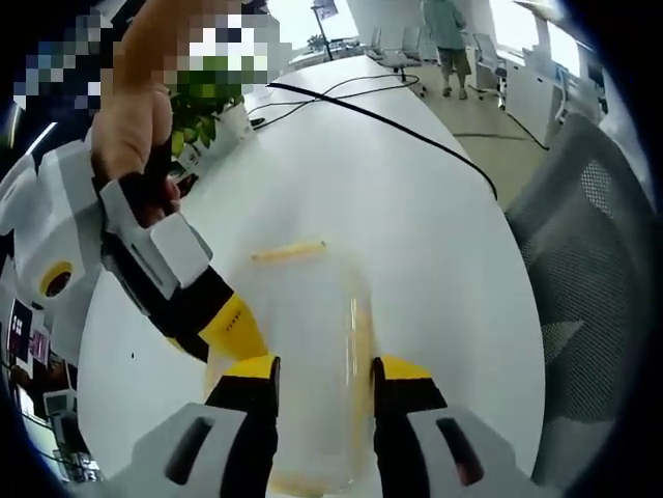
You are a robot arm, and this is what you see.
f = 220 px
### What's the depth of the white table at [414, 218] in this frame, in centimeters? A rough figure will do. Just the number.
24

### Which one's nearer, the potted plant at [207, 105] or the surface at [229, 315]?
surface at [229, 315]

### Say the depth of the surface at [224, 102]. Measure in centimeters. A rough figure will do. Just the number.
43

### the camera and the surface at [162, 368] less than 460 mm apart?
yes

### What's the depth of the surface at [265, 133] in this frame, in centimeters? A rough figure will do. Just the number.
51

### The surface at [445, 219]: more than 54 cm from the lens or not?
no

